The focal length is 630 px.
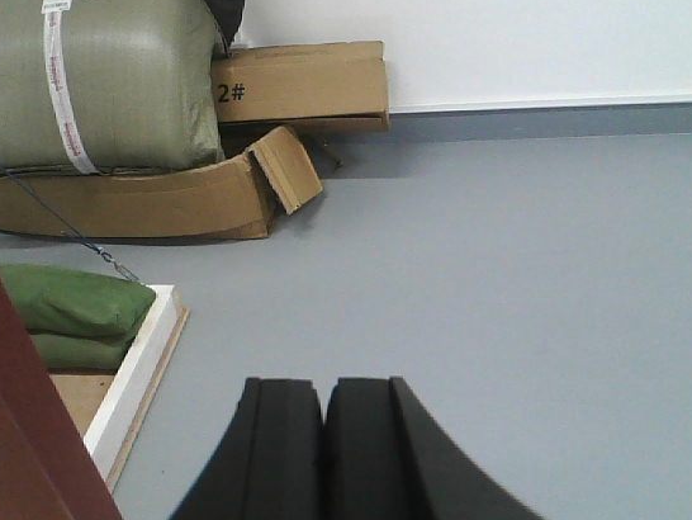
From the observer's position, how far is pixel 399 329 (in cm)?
144.5

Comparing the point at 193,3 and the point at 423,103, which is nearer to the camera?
the point at 193,3

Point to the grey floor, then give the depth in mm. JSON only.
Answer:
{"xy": [526, 265], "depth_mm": 1588}

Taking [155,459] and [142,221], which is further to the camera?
[142,221]

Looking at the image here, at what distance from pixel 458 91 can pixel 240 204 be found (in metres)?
0.842

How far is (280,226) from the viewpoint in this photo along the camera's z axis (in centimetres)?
182.9

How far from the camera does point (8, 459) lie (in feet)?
1.289

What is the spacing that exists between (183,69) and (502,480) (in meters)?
1.199

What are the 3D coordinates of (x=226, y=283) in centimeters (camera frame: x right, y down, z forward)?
(-31.5, 6.2, 163.8)

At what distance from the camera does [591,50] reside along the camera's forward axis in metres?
1.936

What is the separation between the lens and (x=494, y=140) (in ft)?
6.973

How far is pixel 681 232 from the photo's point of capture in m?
1.642

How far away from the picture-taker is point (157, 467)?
1.196m

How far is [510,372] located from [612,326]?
269 millimetres

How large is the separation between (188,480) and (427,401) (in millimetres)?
468

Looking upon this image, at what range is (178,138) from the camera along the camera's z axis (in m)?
1.557

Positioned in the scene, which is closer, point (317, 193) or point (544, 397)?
point (544, 397)

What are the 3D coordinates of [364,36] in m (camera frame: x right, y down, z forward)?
(0.056, -0.699, 1.967)
